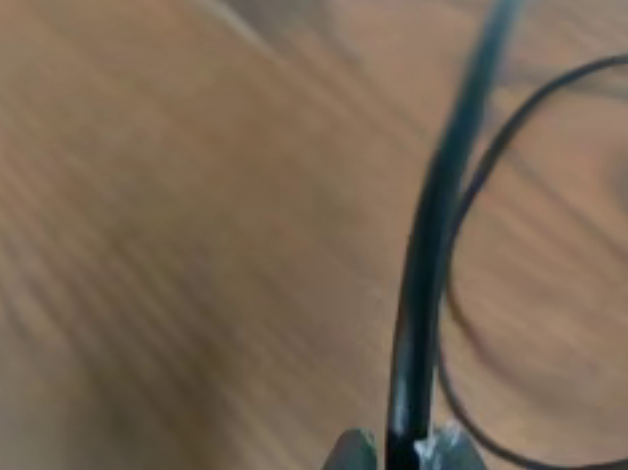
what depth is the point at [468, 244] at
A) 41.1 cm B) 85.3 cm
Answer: A) 41.1 cm
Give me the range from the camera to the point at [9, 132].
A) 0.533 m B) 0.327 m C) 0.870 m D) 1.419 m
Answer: A) 0.533 m
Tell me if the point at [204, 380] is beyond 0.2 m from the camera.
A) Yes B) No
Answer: A) Yes
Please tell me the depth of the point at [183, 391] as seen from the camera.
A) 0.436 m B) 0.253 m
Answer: A) 0.436 m
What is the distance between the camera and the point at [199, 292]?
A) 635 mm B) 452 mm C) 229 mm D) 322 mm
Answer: B) 452 mm
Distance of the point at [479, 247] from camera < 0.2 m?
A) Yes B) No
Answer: B) No
